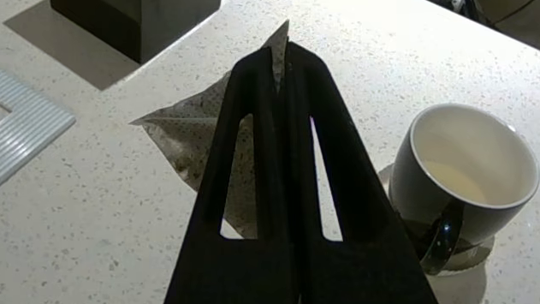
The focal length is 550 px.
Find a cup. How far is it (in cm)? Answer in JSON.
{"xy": [465, 175], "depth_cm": 40.8}
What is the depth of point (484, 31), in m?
0.64
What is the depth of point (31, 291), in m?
0.38
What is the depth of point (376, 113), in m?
0.53
